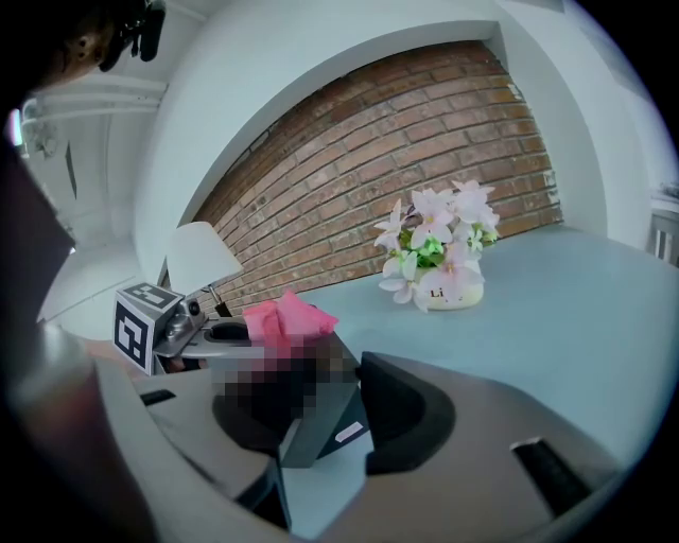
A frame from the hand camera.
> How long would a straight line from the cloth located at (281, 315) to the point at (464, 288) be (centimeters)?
The real-world distance between the cloth located at (281, 315) and the point at (464, 288) is approximately 19.0 cm.
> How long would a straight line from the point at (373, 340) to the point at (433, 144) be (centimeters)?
The real-world distance between the point at (373, 340) and the point at (433, 144) is approximately 52.6 cm.
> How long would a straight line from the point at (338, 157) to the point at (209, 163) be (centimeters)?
The real-world distance between the point at (338, 157) and the point at (209, 163) is approximately 53.3 cm.
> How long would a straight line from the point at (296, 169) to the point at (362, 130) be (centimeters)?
The real-world distance between the point at (296, 169) and the point at (362, 130) is approximately 25.9 cm.
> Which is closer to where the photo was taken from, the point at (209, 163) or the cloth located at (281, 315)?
Of the point at (209, 163) and the cloth located at (281, 315), the camera is closer to the cloth located at (281, 315).
